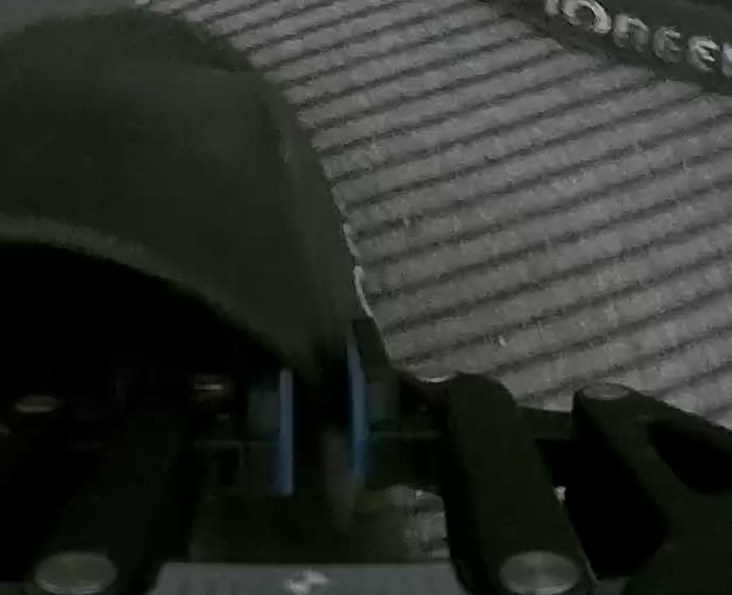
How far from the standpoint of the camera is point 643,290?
17.3 centimetres

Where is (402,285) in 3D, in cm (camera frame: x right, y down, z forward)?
(0.9, -0.3, 18.7)

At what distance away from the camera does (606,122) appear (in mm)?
188

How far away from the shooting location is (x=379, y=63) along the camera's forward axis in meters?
0.208

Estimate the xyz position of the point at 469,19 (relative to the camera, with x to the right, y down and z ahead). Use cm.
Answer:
(2.9, -7.6, 20.7)

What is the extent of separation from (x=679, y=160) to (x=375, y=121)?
7.9 cm

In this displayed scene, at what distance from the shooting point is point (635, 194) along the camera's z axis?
0.594 feet

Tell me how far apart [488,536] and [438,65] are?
16.0cm

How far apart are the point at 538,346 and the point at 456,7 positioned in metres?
0.099

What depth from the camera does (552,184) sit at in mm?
186

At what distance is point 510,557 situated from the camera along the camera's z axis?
6.5 cm

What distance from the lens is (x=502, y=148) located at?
19.2cm

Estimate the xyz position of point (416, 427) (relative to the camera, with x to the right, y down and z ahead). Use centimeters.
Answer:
(0.7, 1.7, 10.3)

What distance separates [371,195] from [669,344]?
0.081m

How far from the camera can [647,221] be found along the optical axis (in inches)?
7.02

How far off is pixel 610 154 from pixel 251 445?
12.4 centimetres

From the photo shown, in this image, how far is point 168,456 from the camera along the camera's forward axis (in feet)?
0.267
